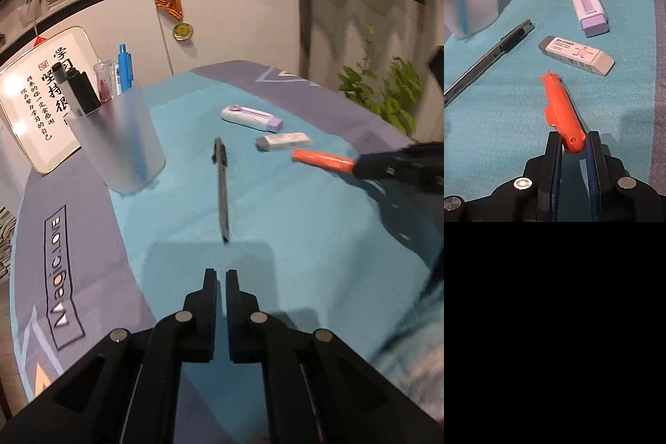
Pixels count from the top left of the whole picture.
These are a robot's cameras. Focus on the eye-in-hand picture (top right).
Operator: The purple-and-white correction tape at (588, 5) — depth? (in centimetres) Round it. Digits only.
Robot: 21
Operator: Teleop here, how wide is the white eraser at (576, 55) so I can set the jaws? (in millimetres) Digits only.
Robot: 19
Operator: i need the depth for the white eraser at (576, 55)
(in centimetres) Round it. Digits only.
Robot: 17
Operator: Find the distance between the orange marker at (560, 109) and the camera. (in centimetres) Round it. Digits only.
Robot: 14
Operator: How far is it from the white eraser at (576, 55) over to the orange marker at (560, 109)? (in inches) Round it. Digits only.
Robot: 2
